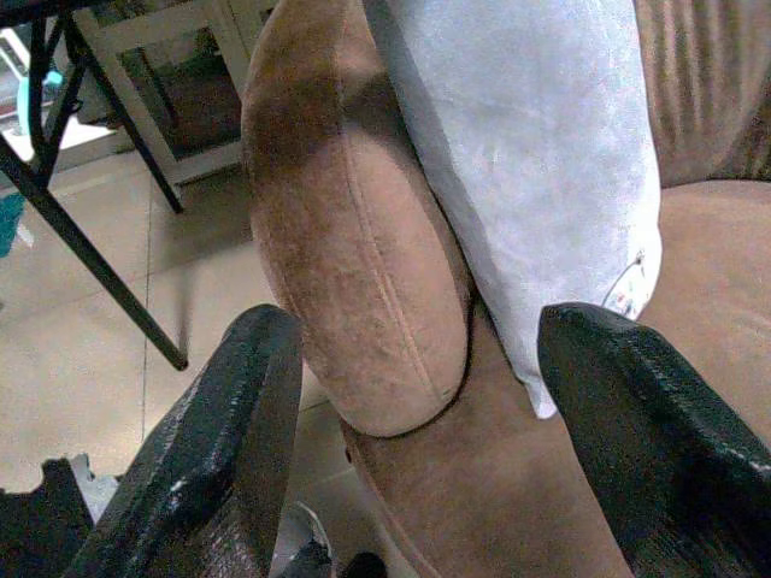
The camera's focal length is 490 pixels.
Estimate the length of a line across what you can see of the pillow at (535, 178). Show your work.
Actual span ≈ 15.6 cm
Endpoints: (445, 212), (651, 136)
Span in the image = √((651 − 445)² + (212 − 136)²) = 220 px
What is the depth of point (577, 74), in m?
0.294
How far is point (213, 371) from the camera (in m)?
0.075
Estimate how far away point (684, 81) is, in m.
0.541
